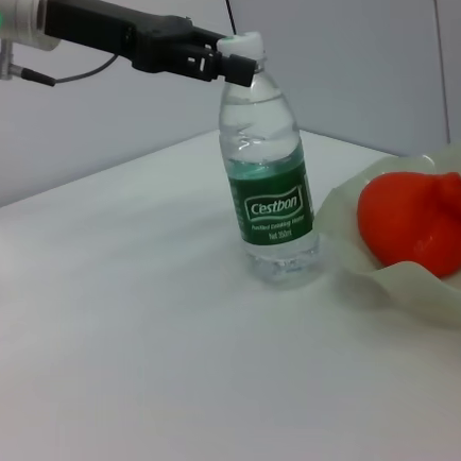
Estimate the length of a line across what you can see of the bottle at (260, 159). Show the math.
Actual span ≈ 5.8 cm
Edges: (225, 167), (303, 150)
Apparent span = √((303 - 225)² + (167 - 150)²) = 80 px
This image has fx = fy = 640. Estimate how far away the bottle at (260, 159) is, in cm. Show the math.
Depth = focal length × actual span / apparent span = 640 × 5.8 / 80 = 46.4 cm
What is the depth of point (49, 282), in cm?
59.5
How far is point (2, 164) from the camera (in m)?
0.824
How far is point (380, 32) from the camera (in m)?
0.641
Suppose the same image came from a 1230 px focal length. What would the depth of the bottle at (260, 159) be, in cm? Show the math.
Depth = focal length × actual span / apparent span = 1230 × 5.8 / 80 = 89.2 cm
